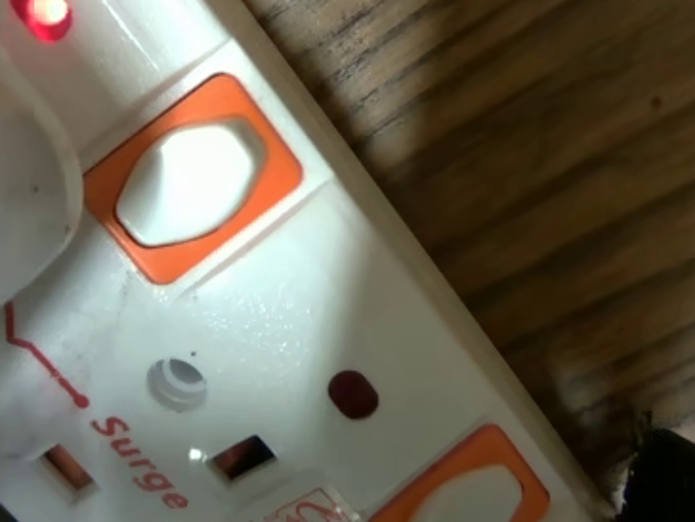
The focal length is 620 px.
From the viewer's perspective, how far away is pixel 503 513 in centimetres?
8.3

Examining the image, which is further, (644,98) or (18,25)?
(644,98)

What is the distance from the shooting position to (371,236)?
0.074 metres

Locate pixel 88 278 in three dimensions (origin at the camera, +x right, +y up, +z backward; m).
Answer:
(-0.030, -0.002, -0.072)

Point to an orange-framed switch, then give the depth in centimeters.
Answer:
(191, 178), 6.9 centimeters

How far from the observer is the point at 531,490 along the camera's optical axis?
3.28 inches

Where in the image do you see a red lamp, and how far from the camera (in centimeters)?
(44, 6), 6.2 centimeters

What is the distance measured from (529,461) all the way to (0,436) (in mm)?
70

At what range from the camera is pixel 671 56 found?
0.265 feet

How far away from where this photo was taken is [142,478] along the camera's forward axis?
0.269 feet

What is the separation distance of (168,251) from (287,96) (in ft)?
0.075

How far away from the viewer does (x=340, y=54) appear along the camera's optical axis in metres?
0.084

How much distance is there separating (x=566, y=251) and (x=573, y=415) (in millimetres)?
29

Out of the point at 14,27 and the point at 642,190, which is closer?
the point at 14,27

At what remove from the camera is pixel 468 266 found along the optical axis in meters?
0.094

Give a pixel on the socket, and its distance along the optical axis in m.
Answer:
(304,331), 0.074 m

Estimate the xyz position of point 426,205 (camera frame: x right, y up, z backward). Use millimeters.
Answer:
(12, 8, -91)

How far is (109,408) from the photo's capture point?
3.08 inches
